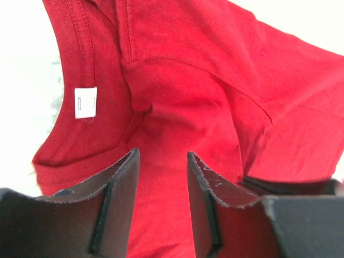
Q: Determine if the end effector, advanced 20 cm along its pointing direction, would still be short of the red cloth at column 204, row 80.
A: no
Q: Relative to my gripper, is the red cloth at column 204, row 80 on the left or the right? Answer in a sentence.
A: The red cloth at column 204, row 80 lies to the gripper's right.
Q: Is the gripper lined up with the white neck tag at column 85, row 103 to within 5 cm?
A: no
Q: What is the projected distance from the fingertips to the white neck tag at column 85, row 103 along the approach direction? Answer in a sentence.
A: Measured along the approach axis, the fingertips are short of the white neck tag at column 85, row 103 by 5.5 cm.
